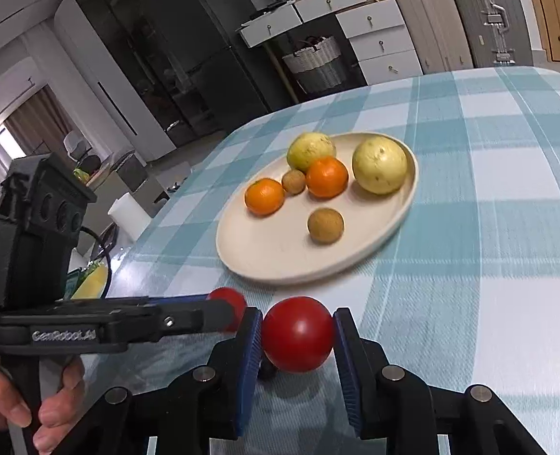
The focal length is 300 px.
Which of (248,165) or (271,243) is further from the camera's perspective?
(248,165)

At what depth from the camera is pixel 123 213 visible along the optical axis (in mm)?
622

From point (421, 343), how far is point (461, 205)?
117 mm

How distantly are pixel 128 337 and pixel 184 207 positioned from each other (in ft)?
1.201

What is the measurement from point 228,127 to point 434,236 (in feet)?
7.548

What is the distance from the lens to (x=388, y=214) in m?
0.227

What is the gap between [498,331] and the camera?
0.123 meters

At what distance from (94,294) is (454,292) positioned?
644 mm

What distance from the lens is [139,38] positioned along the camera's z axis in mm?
1991

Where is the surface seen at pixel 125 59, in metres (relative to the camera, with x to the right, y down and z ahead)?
(-1.481, -1.618, 2.204)

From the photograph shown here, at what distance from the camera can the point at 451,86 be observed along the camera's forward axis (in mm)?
350

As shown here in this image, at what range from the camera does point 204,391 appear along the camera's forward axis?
6.9cm

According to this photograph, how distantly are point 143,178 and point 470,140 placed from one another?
1.794 meters

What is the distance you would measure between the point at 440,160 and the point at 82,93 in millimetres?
3738

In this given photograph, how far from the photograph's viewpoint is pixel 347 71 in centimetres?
163.2

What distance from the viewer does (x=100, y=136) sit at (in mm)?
2885

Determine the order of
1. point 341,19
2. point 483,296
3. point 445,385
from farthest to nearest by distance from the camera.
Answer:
point 341,19, point 483,296, point 445,385

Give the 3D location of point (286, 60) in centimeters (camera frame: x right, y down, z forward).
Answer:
(2.5, -105.6, 165.8)

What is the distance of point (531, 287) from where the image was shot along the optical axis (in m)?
0.126

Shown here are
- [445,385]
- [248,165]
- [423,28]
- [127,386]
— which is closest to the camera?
[445,385]

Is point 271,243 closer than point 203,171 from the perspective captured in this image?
Yes

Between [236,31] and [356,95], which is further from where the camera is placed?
[236,31]

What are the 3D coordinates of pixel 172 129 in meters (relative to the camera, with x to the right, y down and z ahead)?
(-1.077, -0.989, 2.721)
